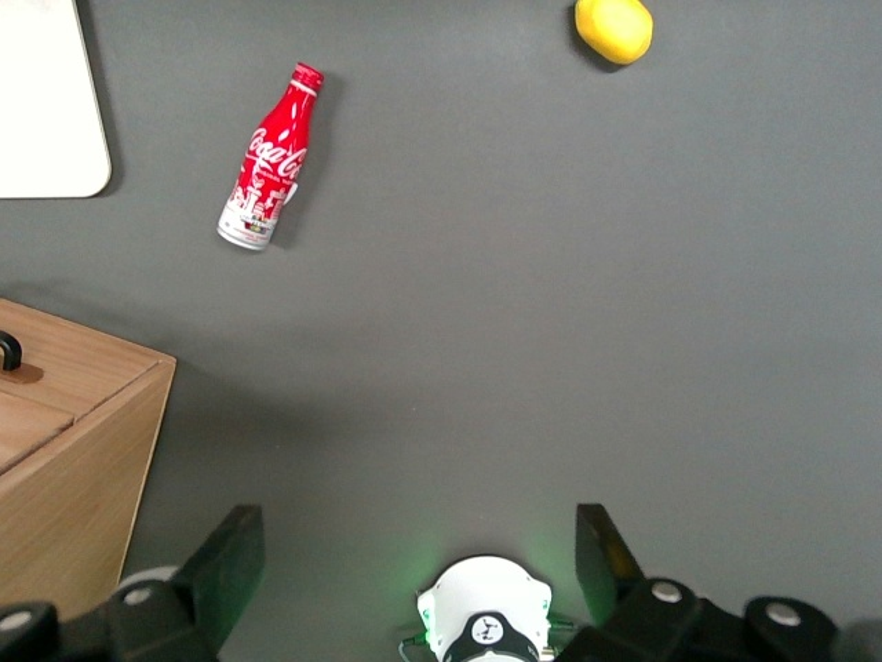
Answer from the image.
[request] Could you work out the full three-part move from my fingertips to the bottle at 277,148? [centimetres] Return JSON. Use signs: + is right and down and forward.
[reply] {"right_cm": -15.6, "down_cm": -18.3, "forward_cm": 38.0}
